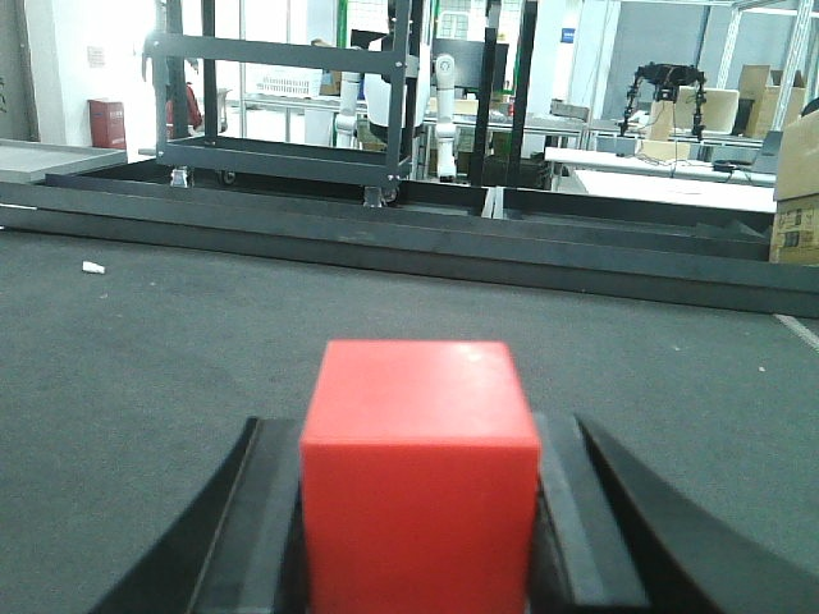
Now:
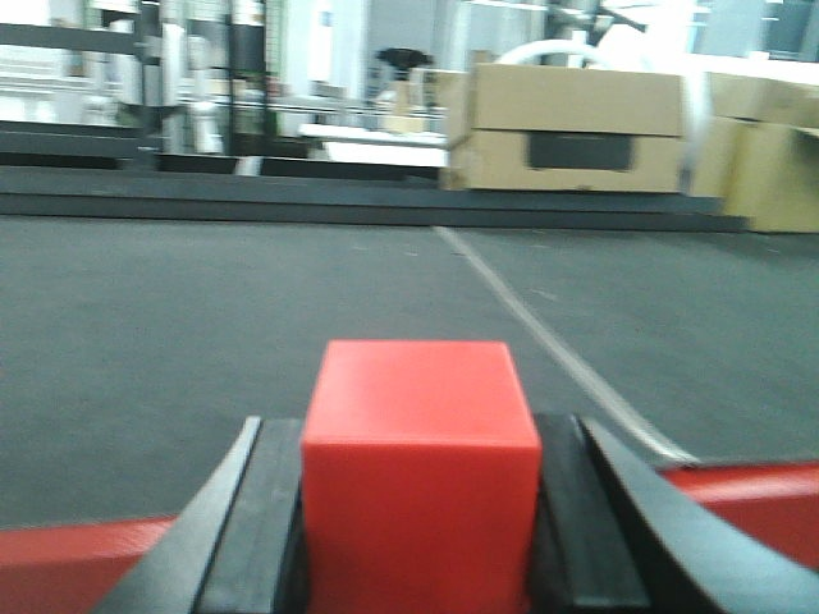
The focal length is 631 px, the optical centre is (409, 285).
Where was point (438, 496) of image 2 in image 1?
moved
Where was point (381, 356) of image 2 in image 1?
moved
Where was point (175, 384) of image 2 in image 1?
[74, 492]
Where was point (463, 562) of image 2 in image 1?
moved
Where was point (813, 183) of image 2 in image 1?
out of view
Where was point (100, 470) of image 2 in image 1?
out of view
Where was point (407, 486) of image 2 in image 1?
moved
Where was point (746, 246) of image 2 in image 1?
out of view
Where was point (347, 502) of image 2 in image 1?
moved
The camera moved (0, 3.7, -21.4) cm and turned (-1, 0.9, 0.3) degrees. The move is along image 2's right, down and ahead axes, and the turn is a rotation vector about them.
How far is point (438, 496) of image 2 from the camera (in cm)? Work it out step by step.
Same point in image 1: it moved, so can't triangulate
Estimated depth ≈ 8.9 cm
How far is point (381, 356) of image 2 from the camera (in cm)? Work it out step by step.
Same point in image 1: it moved, so can't triangulate
Estimated depth ≈ 10.8 cm
